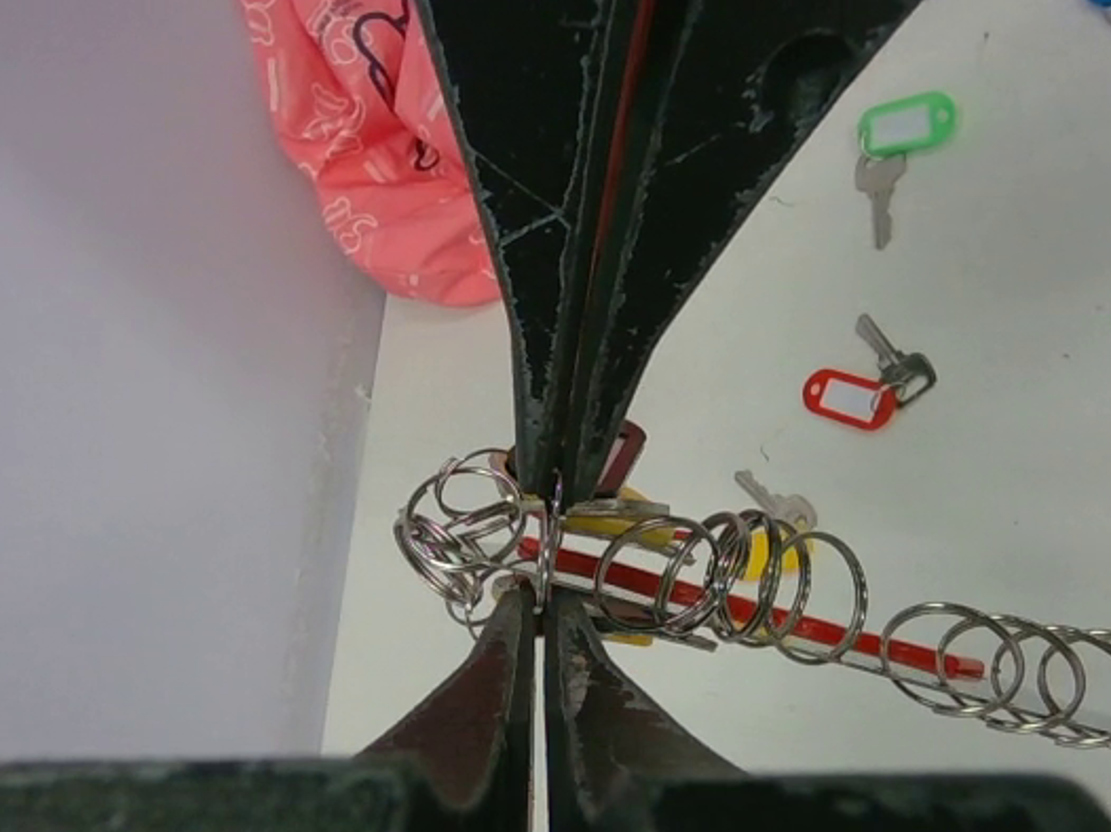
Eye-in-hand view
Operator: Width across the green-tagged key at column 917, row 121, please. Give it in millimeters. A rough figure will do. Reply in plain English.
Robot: Roughly 24 millimeters.
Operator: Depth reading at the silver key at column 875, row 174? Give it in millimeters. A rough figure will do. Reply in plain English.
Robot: It's 395 millimeters away.
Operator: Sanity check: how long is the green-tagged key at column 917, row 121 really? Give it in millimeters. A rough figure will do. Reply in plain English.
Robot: Roughly 42 millimeters.
